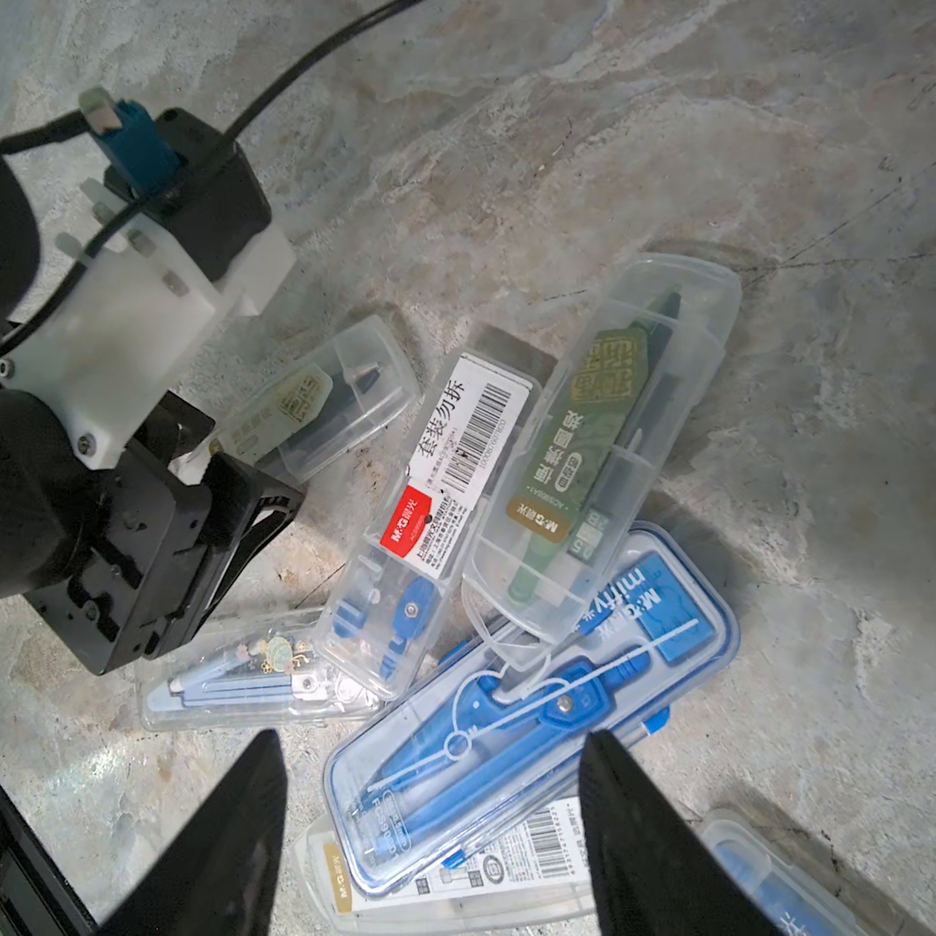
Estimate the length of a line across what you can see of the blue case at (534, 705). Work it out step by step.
True span ≈ 16.0 cm
Edges: (341, 842), (708, 583)
Span in the image = √((708 − 341)² + (842 − 583)²) = 449 px
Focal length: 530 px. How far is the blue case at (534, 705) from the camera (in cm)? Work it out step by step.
Depth = focal length × true span ÷ span in the image = 530 × 16.0 ÷ 449 = 18.9 cm
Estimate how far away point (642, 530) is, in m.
0.18
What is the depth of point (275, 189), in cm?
26.6
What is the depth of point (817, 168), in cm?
18.1
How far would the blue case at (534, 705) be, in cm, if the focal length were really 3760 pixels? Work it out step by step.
Depth = focal length × true span ÷ span in the image = 3760 × 16.0 ÷ 449 = 134.0 cm
